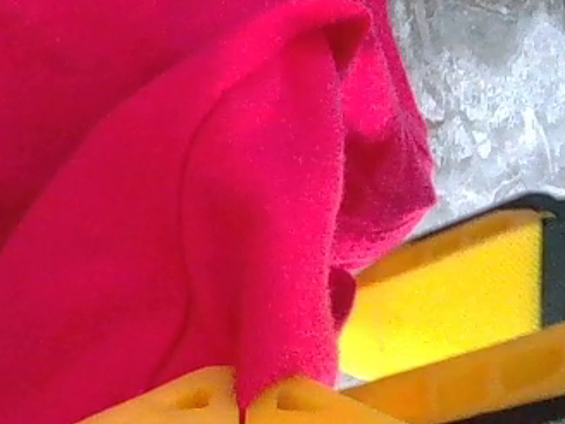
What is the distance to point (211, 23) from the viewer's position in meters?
0.19

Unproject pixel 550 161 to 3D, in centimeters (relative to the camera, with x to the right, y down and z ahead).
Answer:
(13.9, -2.7, 36.1)

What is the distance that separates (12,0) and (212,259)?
8.1 centimetres

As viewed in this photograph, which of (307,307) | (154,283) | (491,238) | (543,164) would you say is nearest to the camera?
(307,307)

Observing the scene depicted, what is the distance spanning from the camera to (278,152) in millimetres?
131

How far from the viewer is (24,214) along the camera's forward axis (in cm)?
14.7

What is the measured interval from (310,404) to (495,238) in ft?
0.33

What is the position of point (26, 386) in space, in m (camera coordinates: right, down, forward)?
(-0.052, 0.035, 0.136)

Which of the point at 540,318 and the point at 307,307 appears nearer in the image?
the point at 307,307

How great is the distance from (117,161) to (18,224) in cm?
3.1

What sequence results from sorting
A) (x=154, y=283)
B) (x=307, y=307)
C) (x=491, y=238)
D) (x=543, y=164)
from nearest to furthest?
(x=307, y=307) < (x=154, y=283) < (x=491, y=238) < (x=543, y=164)

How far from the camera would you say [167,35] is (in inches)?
7.10

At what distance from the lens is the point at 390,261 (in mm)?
182

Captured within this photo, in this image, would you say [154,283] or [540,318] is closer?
[154,283]

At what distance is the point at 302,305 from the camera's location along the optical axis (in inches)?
3.96

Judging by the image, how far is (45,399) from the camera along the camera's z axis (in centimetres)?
13.5

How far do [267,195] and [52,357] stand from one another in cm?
5.7

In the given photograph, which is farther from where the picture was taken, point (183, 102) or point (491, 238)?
point (491, 238)

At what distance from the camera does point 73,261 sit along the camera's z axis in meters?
0.14

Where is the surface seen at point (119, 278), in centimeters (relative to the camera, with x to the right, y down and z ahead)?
(-3.4, 1.4, 13.9)

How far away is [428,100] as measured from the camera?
28.3cm

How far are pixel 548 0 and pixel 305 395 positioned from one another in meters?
0.34

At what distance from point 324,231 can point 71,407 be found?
62 mm
